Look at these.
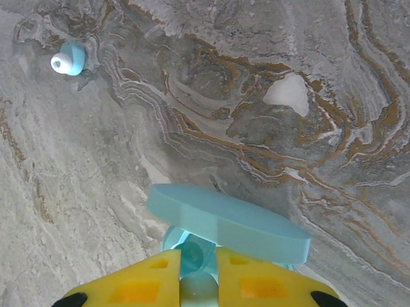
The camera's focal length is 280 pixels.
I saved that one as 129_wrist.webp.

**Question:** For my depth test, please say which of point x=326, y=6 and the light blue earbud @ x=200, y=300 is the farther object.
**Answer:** point x=326, y=6

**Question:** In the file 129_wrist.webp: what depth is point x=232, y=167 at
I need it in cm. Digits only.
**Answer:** 13.7

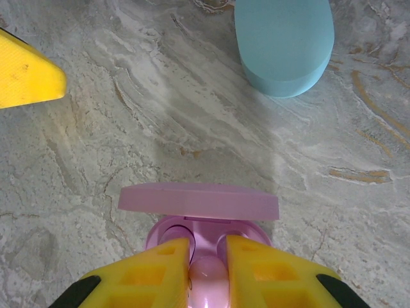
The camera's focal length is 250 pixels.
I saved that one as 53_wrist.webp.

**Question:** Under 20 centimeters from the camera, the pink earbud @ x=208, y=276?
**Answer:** yes

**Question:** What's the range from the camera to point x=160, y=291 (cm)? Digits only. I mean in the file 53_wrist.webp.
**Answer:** 5.8

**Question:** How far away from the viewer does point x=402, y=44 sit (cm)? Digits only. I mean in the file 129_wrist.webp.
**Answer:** 11.7

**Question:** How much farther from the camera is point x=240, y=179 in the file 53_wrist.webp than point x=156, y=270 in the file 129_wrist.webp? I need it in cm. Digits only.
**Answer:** 5.0

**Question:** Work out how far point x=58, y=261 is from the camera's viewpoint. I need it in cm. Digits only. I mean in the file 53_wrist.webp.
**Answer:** 14.4

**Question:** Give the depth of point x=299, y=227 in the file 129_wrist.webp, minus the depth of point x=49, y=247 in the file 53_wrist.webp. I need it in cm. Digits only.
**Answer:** -3.7

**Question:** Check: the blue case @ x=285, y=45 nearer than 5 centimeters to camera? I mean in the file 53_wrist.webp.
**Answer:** no

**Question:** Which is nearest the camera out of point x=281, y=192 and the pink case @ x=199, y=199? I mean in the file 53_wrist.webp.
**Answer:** pink case @ x=199, y=199

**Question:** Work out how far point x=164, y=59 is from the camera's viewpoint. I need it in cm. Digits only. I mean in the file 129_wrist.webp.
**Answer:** 16.2

